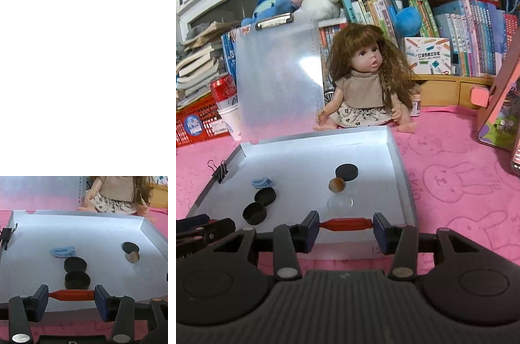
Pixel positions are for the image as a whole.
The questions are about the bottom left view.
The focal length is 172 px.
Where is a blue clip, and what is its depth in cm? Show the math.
Location: (62, 251)
Edge pixels: (51, 254), (75, 251)
Size in the image = sqrt((75 - 51)**2 + (254 - 251)**2) = 24 px
Actual size ~ 3.8 cm
Distance = focal length * actual size / size in the image = 172 * 3.8 / 24 = 27.2 cm
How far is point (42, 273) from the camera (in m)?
0.23
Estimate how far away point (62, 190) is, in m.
0.42
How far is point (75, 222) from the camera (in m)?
0.35
